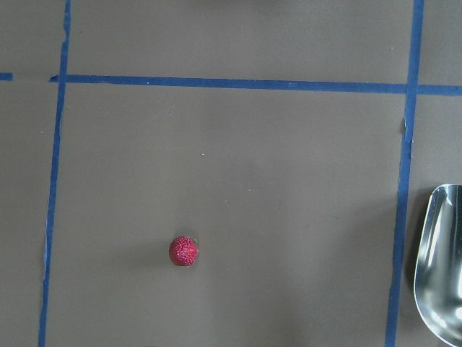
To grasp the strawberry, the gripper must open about 1.2 inches.
